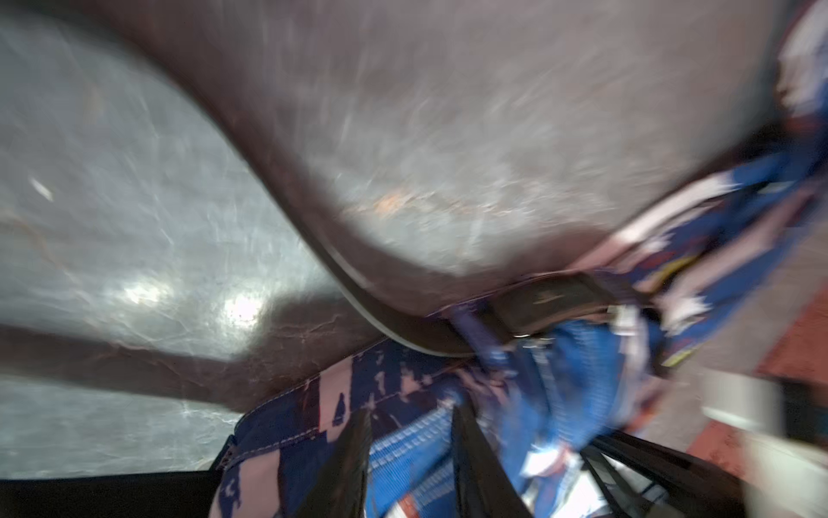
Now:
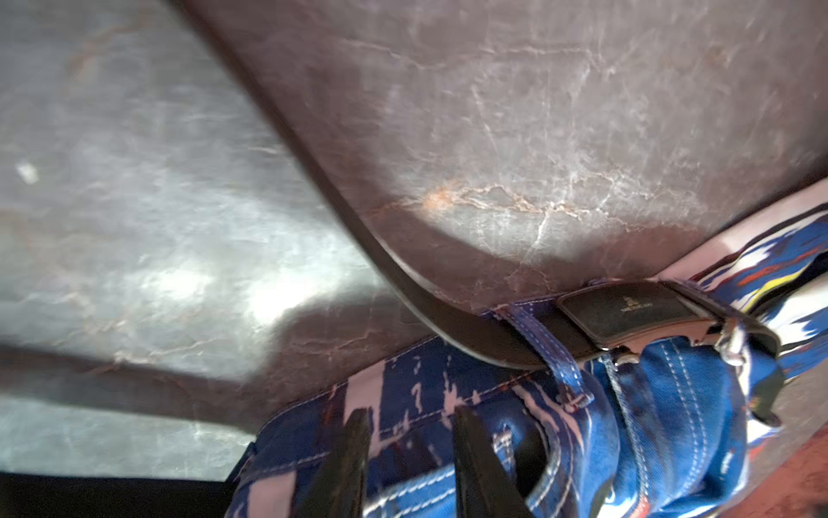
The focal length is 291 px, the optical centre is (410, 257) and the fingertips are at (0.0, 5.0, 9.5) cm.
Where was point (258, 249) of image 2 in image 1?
[238, 248]
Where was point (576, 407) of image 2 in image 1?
[503, 381]
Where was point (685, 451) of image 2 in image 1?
[591, 402]
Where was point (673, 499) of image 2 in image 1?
[589, 441]
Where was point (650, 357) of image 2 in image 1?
[566, 334]
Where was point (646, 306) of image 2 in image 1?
[558, 297]
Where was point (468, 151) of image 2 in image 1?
[410, 166]
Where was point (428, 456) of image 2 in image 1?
[391, 423]
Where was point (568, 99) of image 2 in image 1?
[486, 124]
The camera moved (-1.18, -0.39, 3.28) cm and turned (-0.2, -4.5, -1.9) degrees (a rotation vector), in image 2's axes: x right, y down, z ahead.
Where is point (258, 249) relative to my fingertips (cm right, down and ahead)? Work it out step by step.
Same point in image 1: (238, 248)
Lens distortion: small
Without the rotation = (238, 248) rotated by (0.2, 4.5, 1.9) degrees = (268, 242)
Parallax in x = 268 − 258 = 10 px
Pixels from centre = 268 − 410 = -142 px
Depth = (focal length × move right − pixels from centre × move ahead) / parallax = (291 × (-1.18) − (-142) × 3.28) / 10 = (-343.38 − (-465.76)) / 10 = 122.38 / 10 = 12.2 cm
Right of the camera = (x − centre x) × depth / focal length = (258 − 410) × 12.2 / 291 = -6.4 cm
Down from the camera = (y − centre y) × depth / focal length = (249 − 257) × 12.2 / 291 = -0.3 cm
From the fingertips = (right, down, depth) − fingertips = (-6.4, -0.3, 12.2) − (0.0, 5.0, 9.5) = (-6.4, -5.3, 2.7) cm
Would closing now pinch that exact spot? no
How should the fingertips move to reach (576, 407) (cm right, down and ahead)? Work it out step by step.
Same point in image 1: (503, 381)
Lens distortion: small
Without the rotation = (503, 381) rotated by (0.2, 4.5, 1.9) degrees = (524, 387)
Parallax in x = 524 − 576 = -52 px
Pixels from centre = 524 − 410 = 114 px
Depth = (focal length × move right − pixels from centre × move ahead) / parallax = (291 × (-1.18) − 114 × 3.28) / (-52) = (-343.38 − 373.92) / (-52) = -717.3 / (-52) = 13.8 cm
Right of the camera ≈ 7.9 cm
Down from the camera ≈ 6.7 cm
From the fingertips = (right, down, depth) − fingertips = (7.9, 6.7, 13.8) − (0.0, 5.0, 9.5) = (7.9, 1.7, 4.3) cm
Would closing now pinch that exact spot? no
